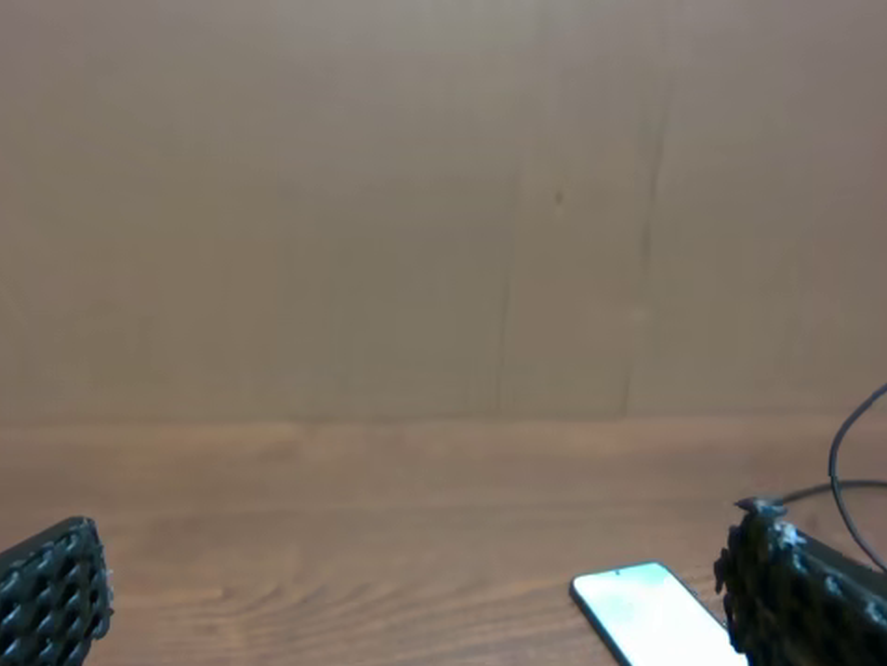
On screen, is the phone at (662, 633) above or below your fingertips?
below
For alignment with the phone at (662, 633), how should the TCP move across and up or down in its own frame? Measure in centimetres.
right 16.2 centimetres, down 25.3 centimetres
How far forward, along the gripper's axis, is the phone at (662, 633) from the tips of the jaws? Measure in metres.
about 0.179 metres
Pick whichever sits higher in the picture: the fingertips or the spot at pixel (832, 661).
the fingertips
